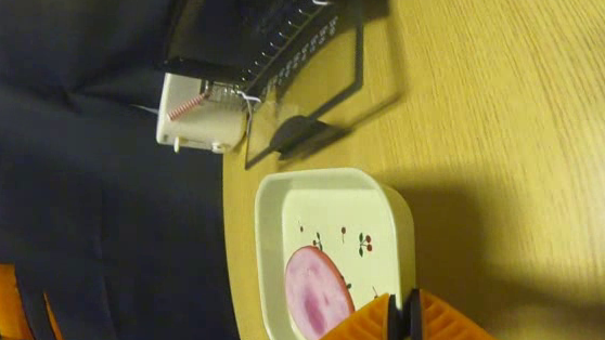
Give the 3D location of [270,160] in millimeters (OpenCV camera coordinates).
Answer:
(-44, -13, 467)

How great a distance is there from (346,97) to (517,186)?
0.129 m

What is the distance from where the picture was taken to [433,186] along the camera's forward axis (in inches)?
8.53

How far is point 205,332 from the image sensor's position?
87.7 cm

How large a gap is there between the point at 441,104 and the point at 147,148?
1002 millimetres

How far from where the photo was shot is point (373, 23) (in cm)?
29.3

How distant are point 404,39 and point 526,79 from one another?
12.2 centimetres

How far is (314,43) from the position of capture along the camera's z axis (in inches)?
12.14

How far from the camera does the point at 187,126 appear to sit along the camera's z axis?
1.764 ft

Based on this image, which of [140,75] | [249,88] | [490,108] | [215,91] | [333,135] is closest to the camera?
[490,108]

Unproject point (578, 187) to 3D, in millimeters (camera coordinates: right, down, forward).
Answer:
(131, 12, 129)

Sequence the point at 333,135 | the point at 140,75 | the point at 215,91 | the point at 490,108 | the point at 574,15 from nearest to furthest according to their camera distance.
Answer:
the point at 574,15, the point at 490,108, the point at 333,135, the point at 215,91, the point at 140,75

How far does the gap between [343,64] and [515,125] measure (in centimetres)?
15.0

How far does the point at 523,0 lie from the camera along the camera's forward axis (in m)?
0.157

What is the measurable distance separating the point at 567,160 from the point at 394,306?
11.7 cm

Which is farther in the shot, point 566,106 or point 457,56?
point 457,56

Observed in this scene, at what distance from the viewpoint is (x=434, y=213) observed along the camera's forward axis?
0.702ft

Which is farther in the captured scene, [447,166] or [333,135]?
[333,135]

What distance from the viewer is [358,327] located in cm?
11.8

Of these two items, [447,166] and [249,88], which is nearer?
[447,166]

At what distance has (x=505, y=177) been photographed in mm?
168

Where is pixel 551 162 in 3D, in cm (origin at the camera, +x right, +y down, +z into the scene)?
(12.5, -0.3, 14.3)

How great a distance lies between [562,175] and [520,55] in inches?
3.34
